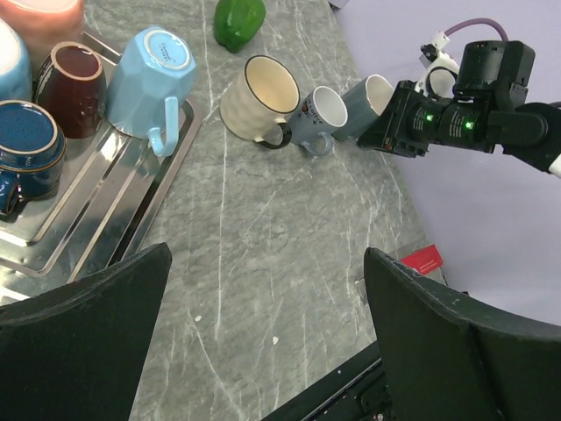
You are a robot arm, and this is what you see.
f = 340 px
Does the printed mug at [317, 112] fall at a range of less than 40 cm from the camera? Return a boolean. False
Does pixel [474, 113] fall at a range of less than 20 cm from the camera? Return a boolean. False
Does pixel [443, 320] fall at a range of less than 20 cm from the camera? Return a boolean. True
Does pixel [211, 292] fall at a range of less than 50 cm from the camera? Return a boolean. True
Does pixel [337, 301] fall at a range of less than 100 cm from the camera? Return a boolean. True
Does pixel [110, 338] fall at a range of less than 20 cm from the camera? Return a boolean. True
